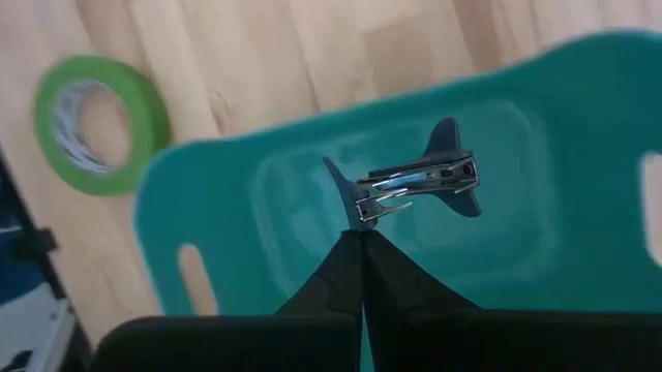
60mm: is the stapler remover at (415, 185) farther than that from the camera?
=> yes
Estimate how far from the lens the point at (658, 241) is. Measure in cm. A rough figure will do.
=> 26cm
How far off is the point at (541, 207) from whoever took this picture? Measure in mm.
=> 253mm
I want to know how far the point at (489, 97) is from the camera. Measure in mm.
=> 240mm
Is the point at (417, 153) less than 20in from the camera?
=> yes
